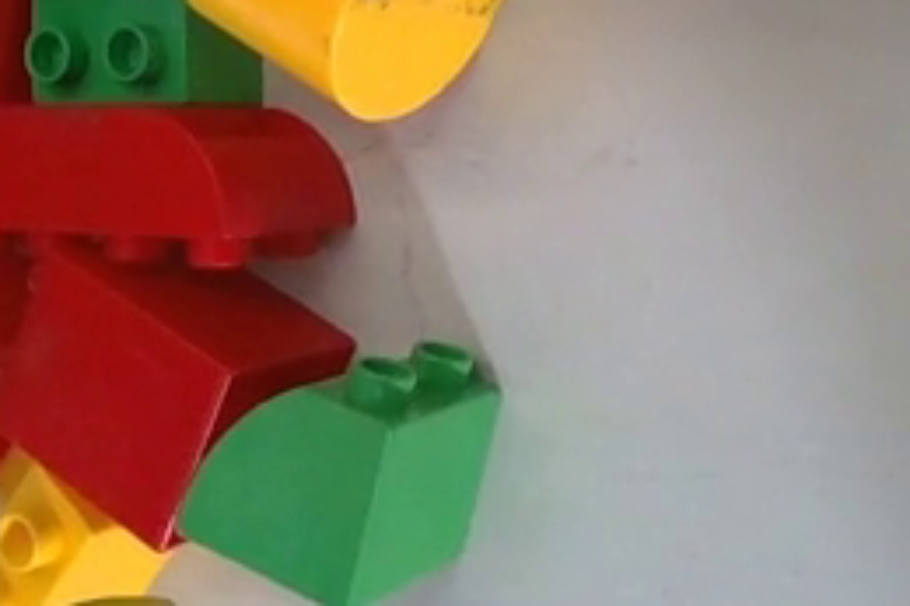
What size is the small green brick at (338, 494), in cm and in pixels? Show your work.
Real size ≈ 3.5 cm
Endpoints: (293, 586), (405, 361)
Size in the image = √((405 − 293)² + (586 − 361)²) = 251 px
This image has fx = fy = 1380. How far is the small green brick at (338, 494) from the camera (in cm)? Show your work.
Distance = focal length × real size / size in the image = 1380 × 3.5 / 251 = 19.2 cm
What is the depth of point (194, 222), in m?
0.196
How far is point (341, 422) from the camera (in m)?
0.188
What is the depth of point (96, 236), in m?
0.208
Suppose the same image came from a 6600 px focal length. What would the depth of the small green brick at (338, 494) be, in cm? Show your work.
Distance = focal length × real size / size in the image = 6600 × 3.5 / 251 = 92.0 cm
